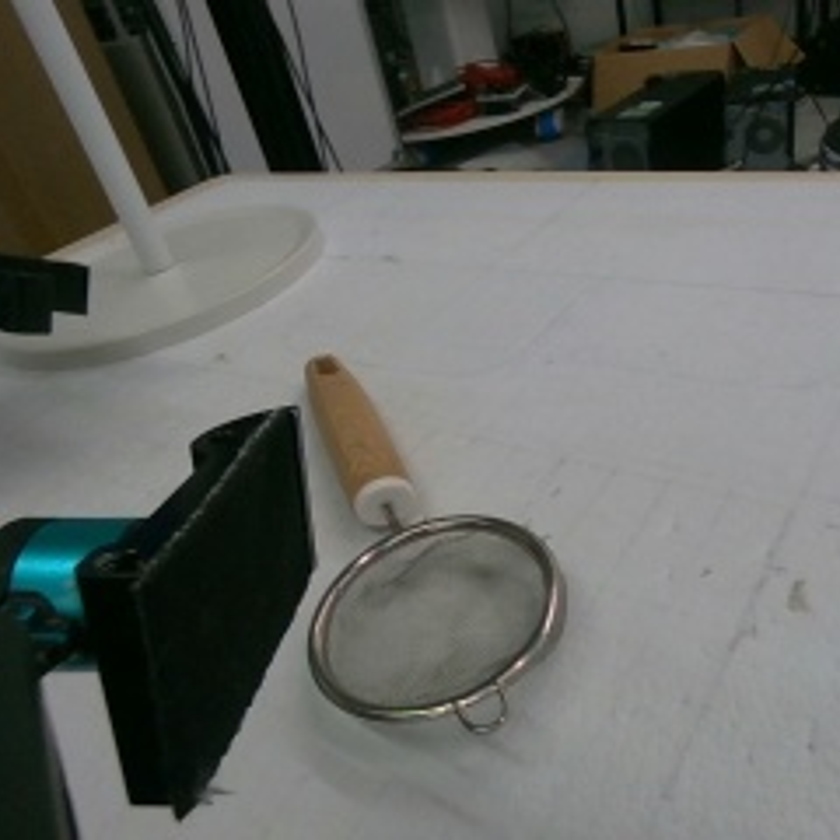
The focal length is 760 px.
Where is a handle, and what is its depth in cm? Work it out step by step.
Position in the image: (355, 435)
Edge pixels: (332, 453), (383, 431)
Apparent size = sqrt((383 - 332)^2 + (453 - 431)^2) = 56 px
Physical size: about 1.9 cm
Depth = focal length * physical size / apparent size = 760 * 1.9 / 56 = 25.8 cm
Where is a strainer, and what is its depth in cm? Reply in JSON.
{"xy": [439, 621], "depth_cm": 21.5}
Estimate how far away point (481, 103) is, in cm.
304.0
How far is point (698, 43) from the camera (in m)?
2.552
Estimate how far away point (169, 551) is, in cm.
6.7
